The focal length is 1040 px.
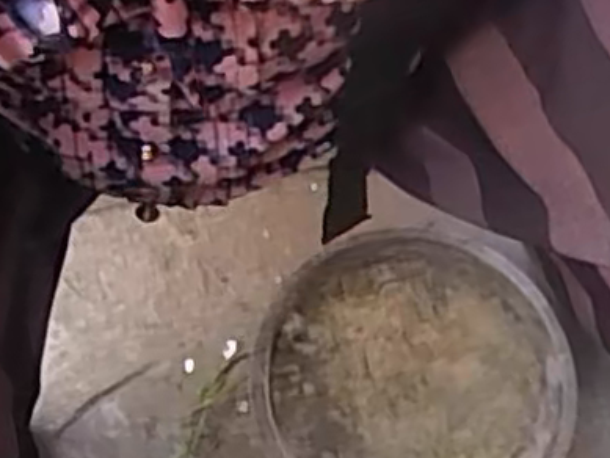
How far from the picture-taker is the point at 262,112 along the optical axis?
0.44 m

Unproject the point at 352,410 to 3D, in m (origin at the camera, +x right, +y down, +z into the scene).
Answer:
(0.034, 0.131, 0.751)

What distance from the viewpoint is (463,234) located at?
770 mm

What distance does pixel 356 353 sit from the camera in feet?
2.47

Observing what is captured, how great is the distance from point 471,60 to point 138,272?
1.433 feet

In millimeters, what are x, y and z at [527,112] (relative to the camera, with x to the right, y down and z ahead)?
(94, -49, 439)

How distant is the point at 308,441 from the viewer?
2.479ft

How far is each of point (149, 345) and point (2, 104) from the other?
41.6 cm

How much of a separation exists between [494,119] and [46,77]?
0.633ft

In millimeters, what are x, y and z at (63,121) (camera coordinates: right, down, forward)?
(-99, -44, 425)

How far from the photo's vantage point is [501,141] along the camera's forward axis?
0.46 metres

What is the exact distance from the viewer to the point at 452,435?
2.435 feet

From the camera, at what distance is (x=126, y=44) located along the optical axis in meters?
0.36

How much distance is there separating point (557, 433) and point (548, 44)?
1.253 feet

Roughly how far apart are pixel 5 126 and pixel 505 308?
444 millimetres

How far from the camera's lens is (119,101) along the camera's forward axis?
38.8 cm

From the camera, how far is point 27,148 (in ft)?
1.47

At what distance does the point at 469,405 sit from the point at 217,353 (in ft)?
0.65
